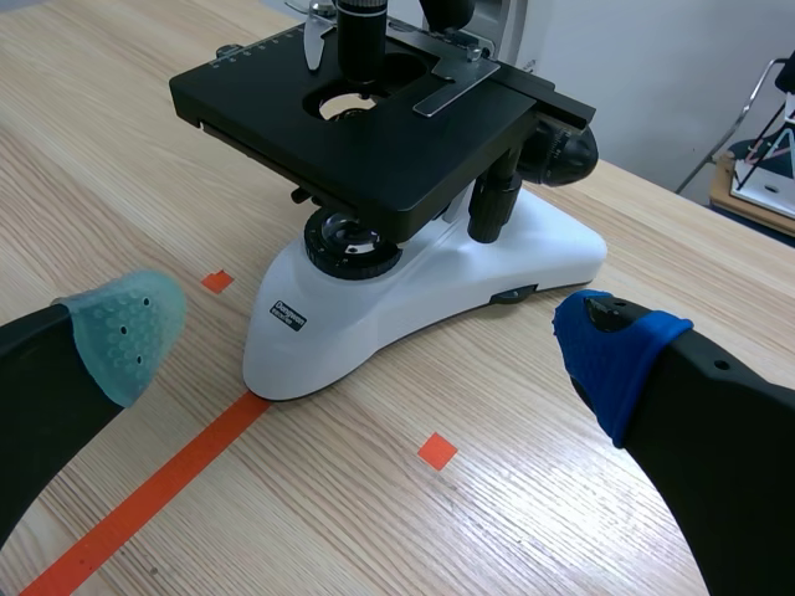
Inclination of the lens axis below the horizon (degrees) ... 52
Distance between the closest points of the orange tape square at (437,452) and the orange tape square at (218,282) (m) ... 0.20
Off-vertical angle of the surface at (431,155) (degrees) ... 88
